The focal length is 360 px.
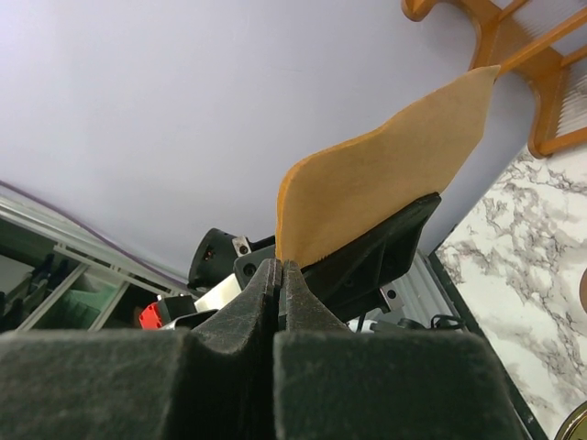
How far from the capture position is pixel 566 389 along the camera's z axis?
0.38 meters

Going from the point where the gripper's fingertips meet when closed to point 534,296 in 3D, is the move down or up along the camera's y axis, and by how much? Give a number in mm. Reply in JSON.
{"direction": "down", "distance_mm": 78}

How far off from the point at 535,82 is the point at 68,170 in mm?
827

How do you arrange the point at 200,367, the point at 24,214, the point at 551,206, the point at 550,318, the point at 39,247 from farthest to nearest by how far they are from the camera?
1. the point at 39,247
2. the point at 24,214
3. the point at 551,206
4. the point at 550,318
5. the point at 200,367

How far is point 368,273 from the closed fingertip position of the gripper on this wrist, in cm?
8.4

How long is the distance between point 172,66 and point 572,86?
2.113 ft

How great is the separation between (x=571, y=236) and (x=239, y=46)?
0.55 meters

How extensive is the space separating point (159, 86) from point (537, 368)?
686mm

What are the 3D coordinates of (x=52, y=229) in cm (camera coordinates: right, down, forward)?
(-48.2, 1.4, 70.4)

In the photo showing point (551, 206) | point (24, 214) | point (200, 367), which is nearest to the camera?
point (200, 367)

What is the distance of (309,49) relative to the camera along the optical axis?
0.58 metres

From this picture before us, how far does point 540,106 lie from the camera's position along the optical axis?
555 millimetres

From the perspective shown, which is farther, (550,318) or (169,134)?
(169,134)

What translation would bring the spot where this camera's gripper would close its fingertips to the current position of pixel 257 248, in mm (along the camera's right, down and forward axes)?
(-20, -2, 92)

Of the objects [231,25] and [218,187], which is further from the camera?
[218,187]

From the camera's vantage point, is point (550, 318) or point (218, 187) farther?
point (218, 187)

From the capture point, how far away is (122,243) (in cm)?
74.7

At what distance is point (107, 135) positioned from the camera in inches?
25.46

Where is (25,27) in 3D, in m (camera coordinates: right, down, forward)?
(-0.433, -0.311, 0.569)

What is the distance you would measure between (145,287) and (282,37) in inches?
92.40

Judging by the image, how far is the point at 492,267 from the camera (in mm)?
553

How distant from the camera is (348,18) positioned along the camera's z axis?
563 mm

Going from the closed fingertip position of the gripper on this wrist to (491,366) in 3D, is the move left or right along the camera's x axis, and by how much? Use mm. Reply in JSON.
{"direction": "right", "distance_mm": 23}

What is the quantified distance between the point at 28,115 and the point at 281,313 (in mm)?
749

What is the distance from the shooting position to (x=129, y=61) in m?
0.59

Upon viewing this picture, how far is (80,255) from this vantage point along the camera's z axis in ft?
8.10

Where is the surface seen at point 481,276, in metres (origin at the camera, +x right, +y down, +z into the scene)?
(0.293, 0.085, 0.567)
